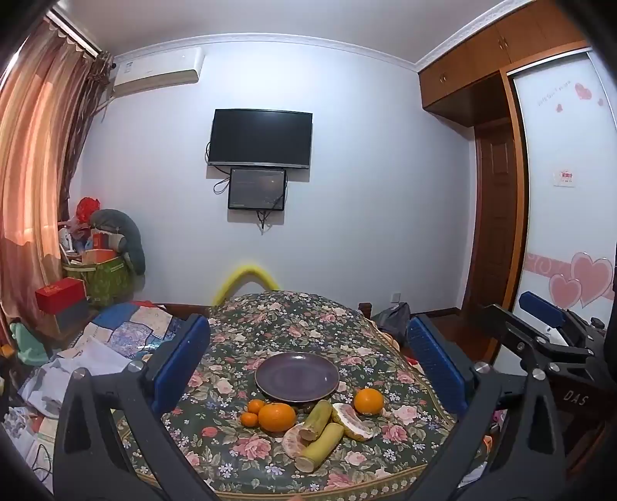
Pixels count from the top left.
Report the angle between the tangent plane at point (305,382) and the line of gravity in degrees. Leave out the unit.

85

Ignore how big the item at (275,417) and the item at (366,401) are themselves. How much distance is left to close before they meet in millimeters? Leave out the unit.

124

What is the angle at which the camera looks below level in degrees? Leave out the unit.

8

